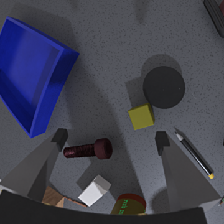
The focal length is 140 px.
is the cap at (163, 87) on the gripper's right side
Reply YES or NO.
YES
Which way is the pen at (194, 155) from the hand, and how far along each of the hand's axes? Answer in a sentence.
From the current fingertip position, the pen at (194, 155) is reached by moving 10.9 centimeters to the right, 7.1 centimeters down and 3.6 centimeters forward.
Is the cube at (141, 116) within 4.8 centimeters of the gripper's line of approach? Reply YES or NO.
YES
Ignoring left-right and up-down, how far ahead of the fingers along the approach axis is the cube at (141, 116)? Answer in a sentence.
To be level with the cube at (141, 116), the gripper must still advance 5.7 centimeters.
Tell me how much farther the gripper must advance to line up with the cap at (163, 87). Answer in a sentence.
The fingertips would draw level with the cap at (163, 87) after a forward move of 7.5 centimeters.
